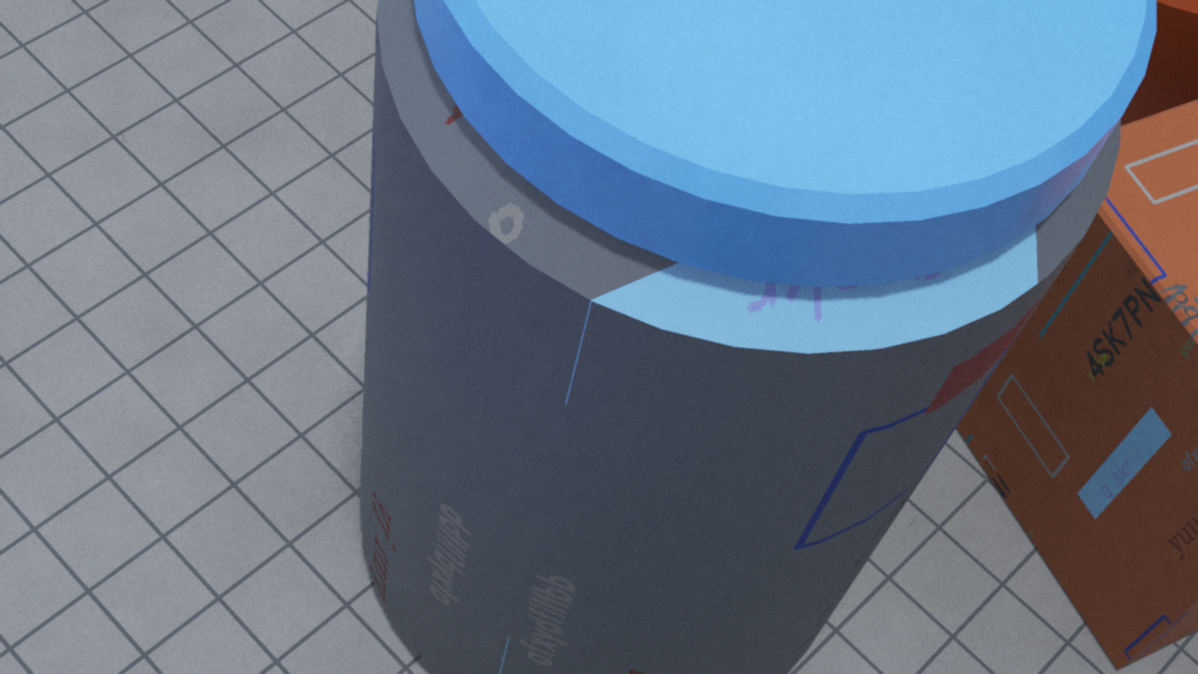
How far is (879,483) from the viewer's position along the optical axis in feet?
0.680

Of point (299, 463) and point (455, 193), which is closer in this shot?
point (455, 193)

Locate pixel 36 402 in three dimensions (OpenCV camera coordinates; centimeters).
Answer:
(-10.4, 1.2, 29.9)

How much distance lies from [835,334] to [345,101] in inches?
7.92

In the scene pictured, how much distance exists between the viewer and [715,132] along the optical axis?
6.17 inches

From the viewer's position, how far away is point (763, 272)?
16.3 cm

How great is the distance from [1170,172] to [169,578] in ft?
0.606

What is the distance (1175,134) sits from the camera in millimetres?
275

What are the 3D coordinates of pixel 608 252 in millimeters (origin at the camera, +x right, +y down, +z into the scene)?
(1, -9, 167)

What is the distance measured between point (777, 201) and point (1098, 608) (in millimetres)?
175

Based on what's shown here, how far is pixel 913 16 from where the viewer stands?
16.9 cm

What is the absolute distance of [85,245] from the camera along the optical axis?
0.319 metres

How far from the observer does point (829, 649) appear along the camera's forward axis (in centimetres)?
29.5

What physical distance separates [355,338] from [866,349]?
0.164 meters

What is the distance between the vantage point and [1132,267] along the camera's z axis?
0.260m

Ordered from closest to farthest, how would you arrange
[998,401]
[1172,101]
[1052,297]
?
[1052,297]
[998,401]
[1172,101]

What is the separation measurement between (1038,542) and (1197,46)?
110 mm

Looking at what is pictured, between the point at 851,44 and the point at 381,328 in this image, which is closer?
the point at 851,44

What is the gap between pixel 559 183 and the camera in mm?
163

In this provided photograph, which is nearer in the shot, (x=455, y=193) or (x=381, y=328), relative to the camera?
(x=455, y=193)

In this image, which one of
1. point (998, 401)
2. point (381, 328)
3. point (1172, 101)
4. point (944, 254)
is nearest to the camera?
point (944, 254)

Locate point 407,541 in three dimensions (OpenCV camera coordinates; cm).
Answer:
(-2.9, 3.1, 25.0)

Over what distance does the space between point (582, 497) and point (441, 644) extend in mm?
74
